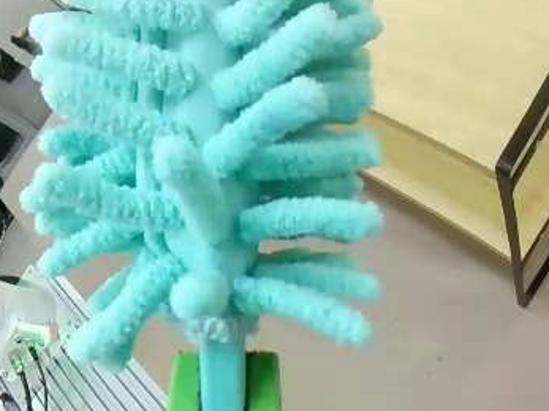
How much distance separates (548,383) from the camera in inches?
23.06

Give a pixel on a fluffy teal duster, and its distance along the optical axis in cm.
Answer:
(209,101), 9.9 cm

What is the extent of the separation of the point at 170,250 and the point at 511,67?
14.14 inches

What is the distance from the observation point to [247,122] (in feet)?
0.32

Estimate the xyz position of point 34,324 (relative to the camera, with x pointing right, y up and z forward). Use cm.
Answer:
(-50.1, -24.7, 110.3)

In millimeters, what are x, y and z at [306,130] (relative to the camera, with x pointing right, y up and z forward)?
(6, 14, 106)

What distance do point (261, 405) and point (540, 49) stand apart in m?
0.36

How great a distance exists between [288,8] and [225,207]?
0.125ft

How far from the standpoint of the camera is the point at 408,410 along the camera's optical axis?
647 millimetres

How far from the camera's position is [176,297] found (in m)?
0.10

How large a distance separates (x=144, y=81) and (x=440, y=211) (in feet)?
1.64

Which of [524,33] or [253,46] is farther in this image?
[524,33]

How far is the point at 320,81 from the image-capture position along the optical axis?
0.346 feet

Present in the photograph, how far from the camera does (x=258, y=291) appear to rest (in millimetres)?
108

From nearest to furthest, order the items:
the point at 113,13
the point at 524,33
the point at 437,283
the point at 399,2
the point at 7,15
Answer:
the point at 113,13
the point at 524,33
the point at 399,2
the point at 437,283
the point at 7,15

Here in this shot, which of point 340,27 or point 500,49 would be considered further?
point 500,49

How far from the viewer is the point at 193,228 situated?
99 millimetres

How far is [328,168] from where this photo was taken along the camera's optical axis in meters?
0.11
